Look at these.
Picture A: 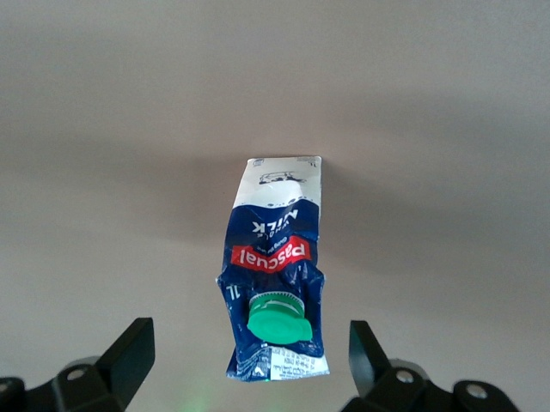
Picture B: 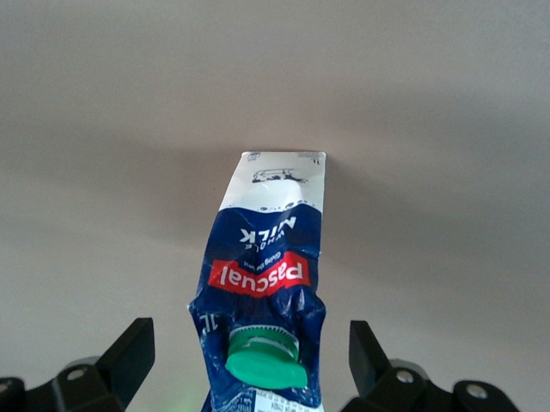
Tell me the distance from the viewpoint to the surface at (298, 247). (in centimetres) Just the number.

16.3

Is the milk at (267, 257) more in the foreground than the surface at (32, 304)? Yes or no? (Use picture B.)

Yes

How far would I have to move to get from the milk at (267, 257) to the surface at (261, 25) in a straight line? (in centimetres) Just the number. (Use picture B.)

17.9

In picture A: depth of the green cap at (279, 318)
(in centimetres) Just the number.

17.1

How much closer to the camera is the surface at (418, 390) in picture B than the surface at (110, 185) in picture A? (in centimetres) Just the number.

26.7

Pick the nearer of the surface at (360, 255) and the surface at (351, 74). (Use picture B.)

surface at (351, 74)

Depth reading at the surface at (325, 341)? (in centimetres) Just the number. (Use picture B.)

41.1

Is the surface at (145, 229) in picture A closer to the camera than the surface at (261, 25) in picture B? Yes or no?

No

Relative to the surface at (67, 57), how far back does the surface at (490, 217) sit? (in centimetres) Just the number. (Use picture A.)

4.6

